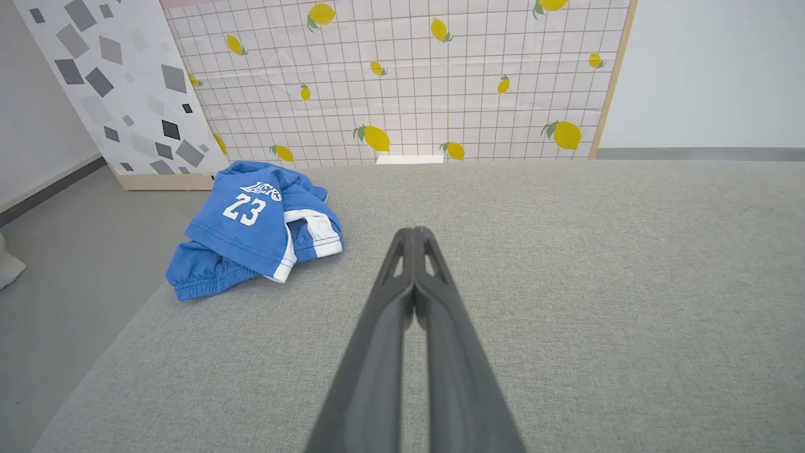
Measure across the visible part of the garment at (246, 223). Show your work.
True size ≈ 15.7 cm
Edge pixels: (185, 234), (330, 209)
Size in pixels = sqrt((330 - 185)^2 + (234 - 209)^2) = 147 px
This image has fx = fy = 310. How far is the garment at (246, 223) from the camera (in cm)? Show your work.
Distance = focal length * true size / size in pixels = 310 * 15.7 / 147 = 33.1 cm
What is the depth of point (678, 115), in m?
1.011
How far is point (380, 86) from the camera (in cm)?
89.9
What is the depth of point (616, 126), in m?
1.059
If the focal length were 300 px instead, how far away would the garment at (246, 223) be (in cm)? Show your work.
Distance = focal length * true size / size in pixels = 300 * 15.7 / 147 = 32.0 cm
